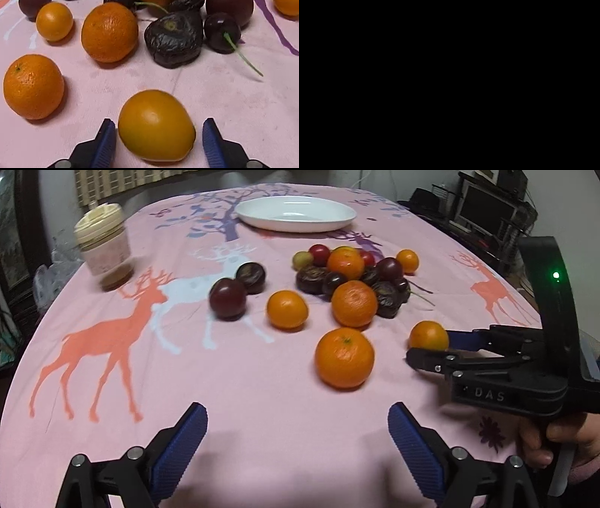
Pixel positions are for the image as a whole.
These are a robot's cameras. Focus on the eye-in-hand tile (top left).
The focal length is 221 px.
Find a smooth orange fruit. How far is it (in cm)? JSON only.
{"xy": [157, 126], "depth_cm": 9.9}
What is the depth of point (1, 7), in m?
0.25
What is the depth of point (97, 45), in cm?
14.5
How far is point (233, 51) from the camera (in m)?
0.16
